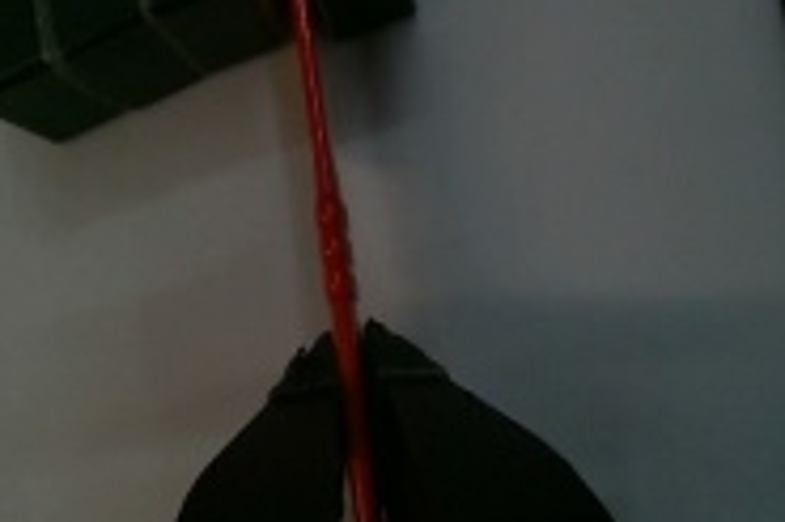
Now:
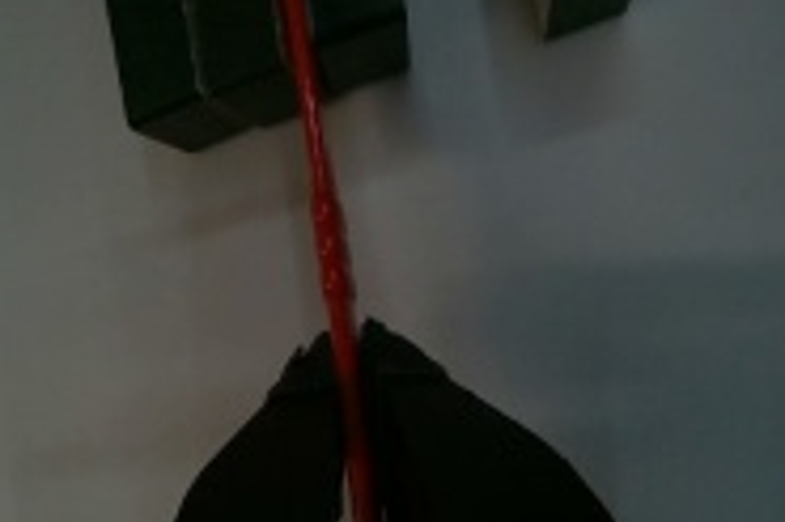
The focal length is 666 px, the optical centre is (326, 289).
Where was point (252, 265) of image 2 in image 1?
[128, 262]
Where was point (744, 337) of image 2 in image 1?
[646, 317]
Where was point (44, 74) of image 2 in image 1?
out of view
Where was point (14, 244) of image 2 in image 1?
out of view
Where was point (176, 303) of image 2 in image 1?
[47, 307]
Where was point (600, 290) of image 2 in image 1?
[496, 274]
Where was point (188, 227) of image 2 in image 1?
[60, 223]
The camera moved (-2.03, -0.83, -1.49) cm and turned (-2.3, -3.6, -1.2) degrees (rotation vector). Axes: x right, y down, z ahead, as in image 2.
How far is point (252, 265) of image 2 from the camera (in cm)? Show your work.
Match in image 1: (128, 262)
Lens distortion: small
With the camera's turn undone = (128, 262) rotated by (2.3, 3.6, 1.2) degrees = (173, 232)
Shift in x = 173 - 252 = -79 px
Pixels from centre = 173 - 326 = -153 px
Depth = (focal length * move right - pixels from centre * move ahead) / shift = (666 * (-2.03) - (-153) * (-1.49)) / (-79) = (-1351.98 - 227.97) / (-79) = -1579.95 / (-79) = 20.0 cm
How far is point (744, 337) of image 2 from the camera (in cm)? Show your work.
Match in image 1: (646, 317)
Lens distortion: small, but non-square pixels can throw off triangulation
Depth ≈ 16.3 cm
